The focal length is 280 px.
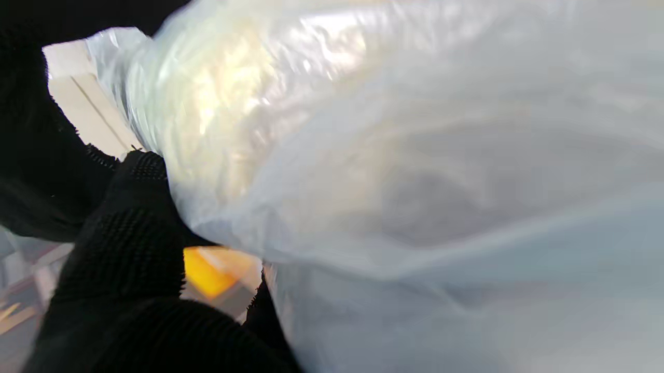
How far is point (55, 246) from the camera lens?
725 millimetres

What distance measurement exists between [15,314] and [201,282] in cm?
36.7

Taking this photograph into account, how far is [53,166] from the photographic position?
9.2cm

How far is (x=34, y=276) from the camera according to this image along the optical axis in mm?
633

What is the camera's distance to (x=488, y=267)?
0.304ft

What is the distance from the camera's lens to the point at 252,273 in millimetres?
477

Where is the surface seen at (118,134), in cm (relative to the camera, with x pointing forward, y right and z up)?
(39.1, -28.7, 8.6)

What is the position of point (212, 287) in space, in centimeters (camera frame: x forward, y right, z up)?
(54.8, -21.8, -17.7)

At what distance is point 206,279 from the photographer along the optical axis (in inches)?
22.21

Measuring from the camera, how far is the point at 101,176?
99 mm

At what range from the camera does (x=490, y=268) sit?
93mm

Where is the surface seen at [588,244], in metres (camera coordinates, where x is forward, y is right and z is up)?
(0.087, 0.082, -0.015)

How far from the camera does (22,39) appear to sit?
0.289ft
